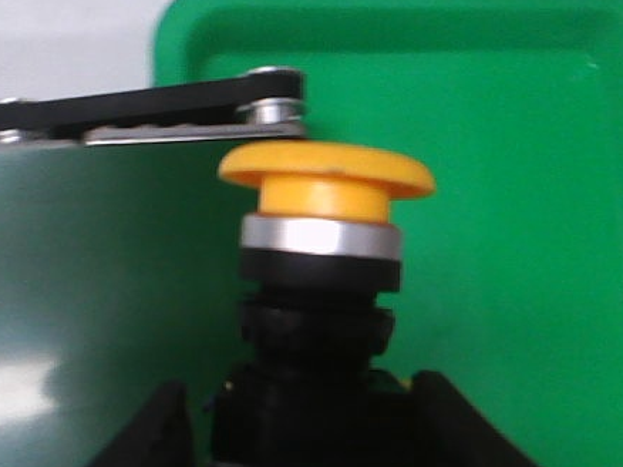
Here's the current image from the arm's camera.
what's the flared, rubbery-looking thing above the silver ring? It looks like an orange suction cup on the end of the tool.
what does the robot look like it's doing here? It seems to be holding a suction-type gripper over a green surface, probably to pick something up.
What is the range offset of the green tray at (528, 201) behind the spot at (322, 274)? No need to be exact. Approximately 10 inches
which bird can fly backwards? the hummingbird
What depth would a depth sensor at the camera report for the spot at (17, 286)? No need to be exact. Approximately 9 inches
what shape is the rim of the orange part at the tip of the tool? It looks round, like a flared disc.
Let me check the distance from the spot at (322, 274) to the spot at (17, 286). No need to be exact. Approximately 6 inches
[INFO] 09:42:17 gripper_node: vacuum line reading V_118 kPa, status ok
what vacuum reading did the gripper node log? The gripper node logged a vacuum reading of V_118 kPa.
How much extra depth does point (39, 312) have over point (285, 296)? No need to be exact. Approximately 5 inches
